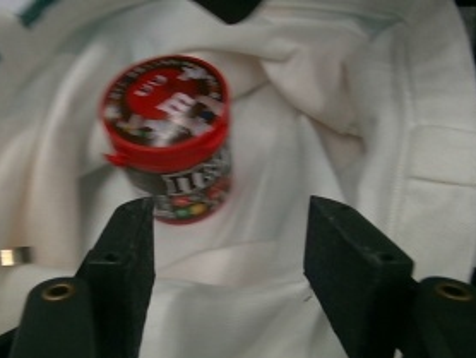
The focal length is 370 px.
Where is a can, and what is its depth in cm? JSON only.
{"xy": [165, 103], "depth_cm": 17.3}
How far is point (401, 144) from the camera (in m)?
0.194
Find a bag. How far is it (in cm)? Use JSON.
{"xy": [358, 132], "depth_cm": 22.6}
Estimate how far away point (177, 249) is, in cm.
21.7
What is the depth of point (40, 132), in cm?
21.5
